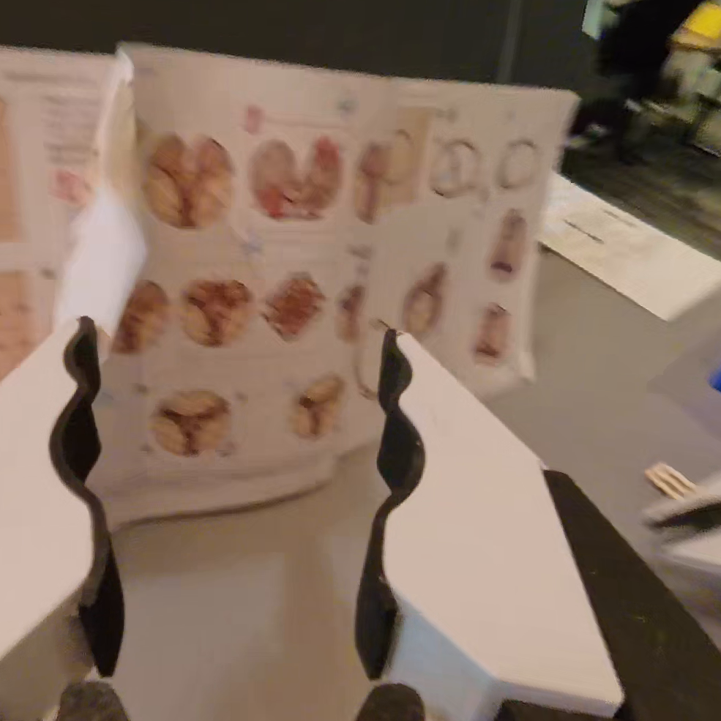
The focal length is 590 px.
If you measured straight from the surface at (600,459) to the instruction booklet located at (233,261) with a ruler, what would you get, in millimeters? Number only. 271
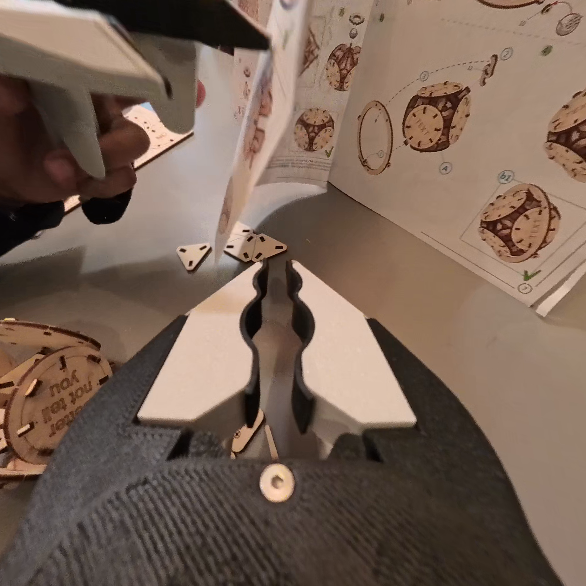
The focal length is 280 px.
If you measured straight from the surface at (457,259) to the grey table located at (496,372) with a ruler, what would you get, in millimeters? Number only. 78
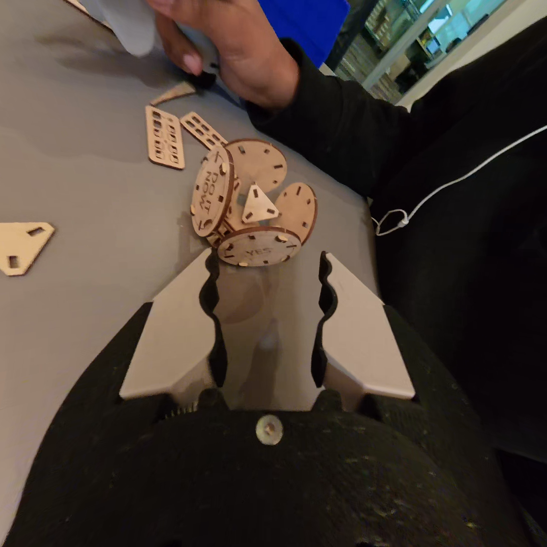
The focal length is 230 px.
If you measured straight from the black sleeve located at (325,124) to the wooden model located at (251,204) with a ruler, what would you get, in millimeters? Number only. 172
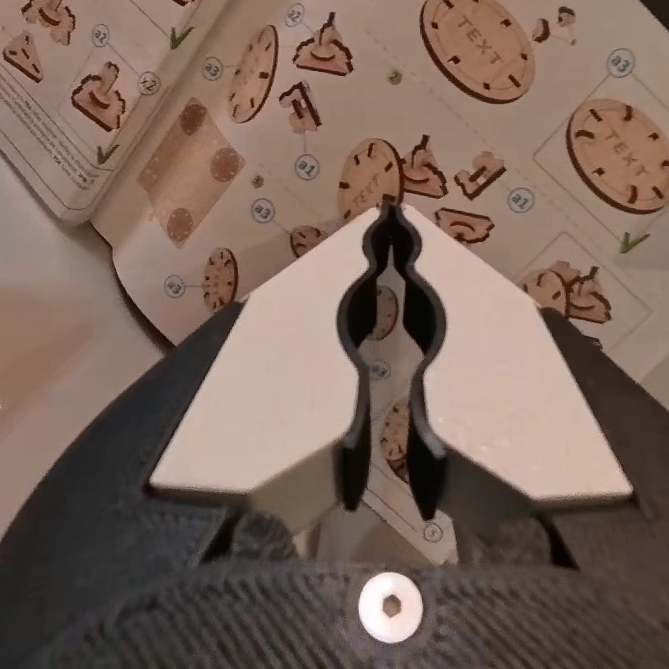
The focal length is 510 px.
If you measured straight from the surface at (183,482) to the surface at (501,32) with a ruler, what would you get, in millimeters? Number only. 134
